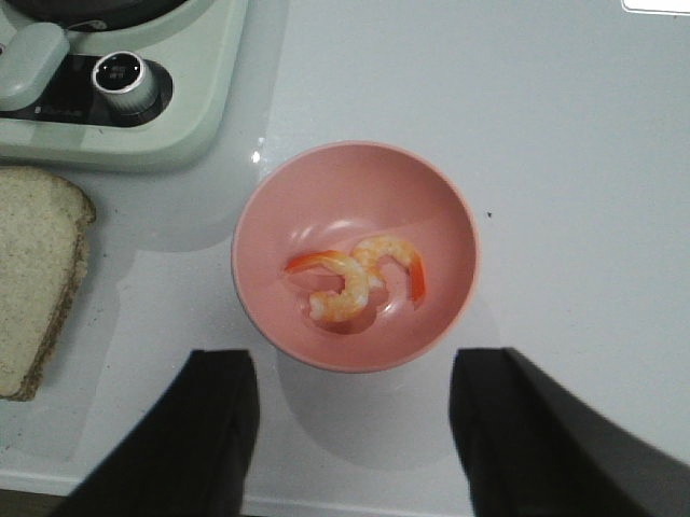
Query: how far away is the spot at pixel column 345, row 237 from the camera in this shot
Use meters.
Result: Around 0.347 meters.
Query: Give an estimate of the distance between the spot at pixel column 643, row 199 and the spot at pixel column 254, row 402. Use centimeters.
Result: Looks like 33.8 centimeters.
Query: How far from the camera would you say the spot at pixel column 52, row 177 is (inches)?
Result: Roughly 13.4 inches from the viewpoint.
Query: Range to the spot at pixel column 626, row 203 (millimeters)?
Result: 358 millimeters or so.
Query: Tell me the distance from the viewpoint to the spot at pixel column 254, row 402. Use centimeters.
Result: Estimated at 10.9 centimeters.
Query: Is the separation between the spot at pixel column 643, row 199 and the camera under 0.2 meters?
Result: No.
